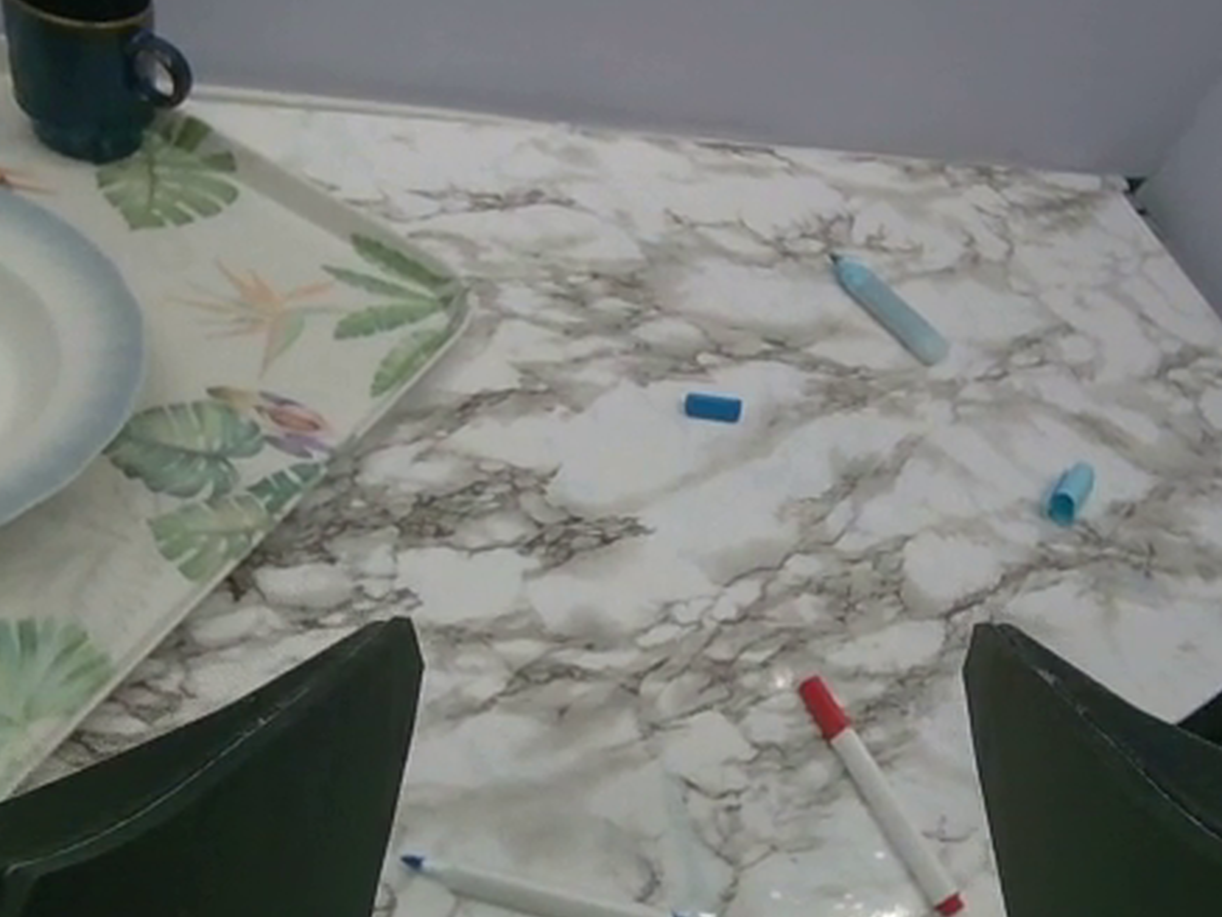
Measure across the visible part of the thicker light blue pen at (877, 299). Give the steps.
True size ~ 10.3 cm
Edges: (831, 256), (942, 359)
Size in the image = sqrt((942 - 831)**2 + (359 - 256)**2) = 151 px
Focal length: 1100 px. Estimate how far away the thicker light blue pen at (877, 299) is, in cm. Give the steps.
Depth = focal length * true size / size in the image = 1100 * 10.3 / 151 = 75.0 cm
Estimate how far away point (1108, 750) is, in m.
0.097
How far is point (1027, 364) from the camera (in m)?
0.754
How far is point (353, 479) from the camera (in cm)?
51.2
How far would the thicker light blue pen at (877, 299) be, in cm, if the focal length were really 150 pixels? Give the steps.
Depth = focal length * true size / size in the image = 150 * 10.3 / 151 = 10.2 cm
